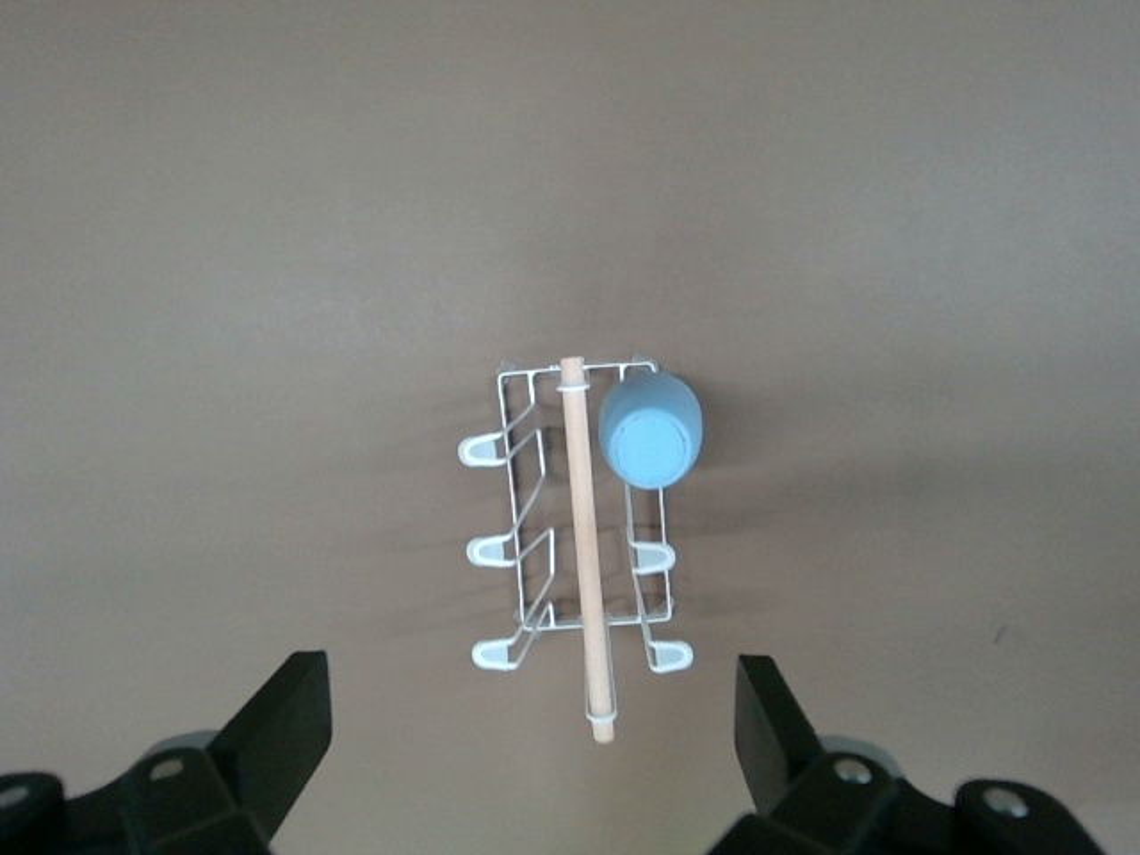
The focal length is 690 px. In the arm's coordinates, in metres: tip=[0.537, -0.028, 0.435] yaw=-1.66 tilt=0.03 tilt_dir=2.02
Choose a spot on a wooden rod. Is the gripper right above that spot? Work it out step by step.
Wooden rod: pixel (599, 699)
Where the gripper would land: (569, 493)
Error right in the image ≈ 0.016 m
Error up in the image ≈ -0.134 m
Image right, in the arm's axes = (cos(yaw), sin(yaw)) = (cos(-1.66), sin(-1.66)) = (-0.089, -0.996)
Image up, in the arm's axes = (-sin(yaw), cos(yaw)) = (0.996, -0.089)
Move = error right · image right + error up · image up = 0.016 · (-0.089, -0.996) + (-0.134) · (0.996, -0.089) = (-0.135, -0.004) m
Target = tip + move = (0.537, -0.028) + (-0.135, -0.004) = (0.402, -0.032) m
Length of the move = √((-0.135)² + (-0.004)²) = 0.135 m
Lined up (within 0.02 m)? 0.135 ≥ 0.02, so no
